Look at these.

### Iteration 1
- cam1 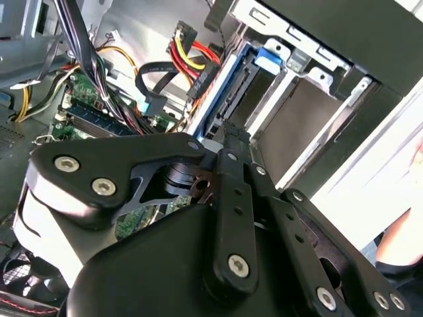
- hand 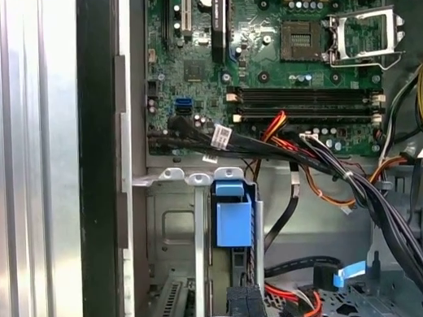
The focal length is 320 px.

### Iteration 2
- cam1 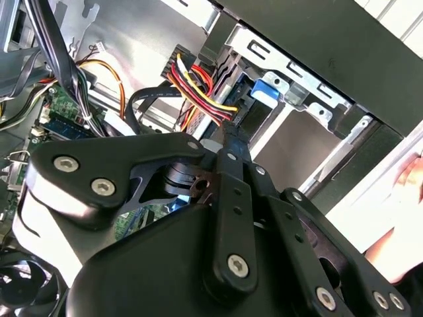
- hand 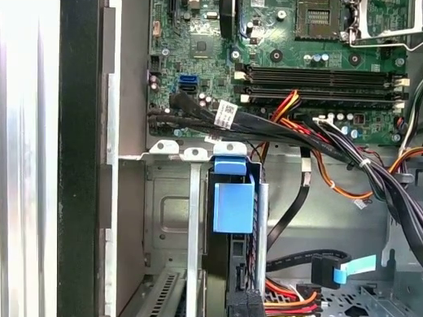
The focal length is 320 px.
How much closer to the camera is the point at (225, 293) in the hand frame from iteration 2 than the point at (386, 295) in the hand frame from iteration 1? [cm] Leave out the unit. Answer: 14.5
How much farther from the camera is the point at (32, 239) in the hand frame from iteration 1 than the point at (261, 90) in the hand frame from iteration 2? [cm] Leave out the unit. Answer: 5.1
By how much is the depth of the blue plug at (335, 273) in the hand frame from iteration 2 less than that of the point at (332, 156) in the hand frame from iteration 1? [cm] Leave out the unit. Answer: 13.2
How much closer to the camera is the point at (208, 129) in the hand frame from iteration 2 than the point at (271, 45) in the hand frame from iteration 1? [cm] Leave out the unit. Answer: 8.3
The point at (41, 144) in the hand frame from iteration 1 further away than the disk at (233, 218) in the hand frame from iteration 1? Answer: Yes
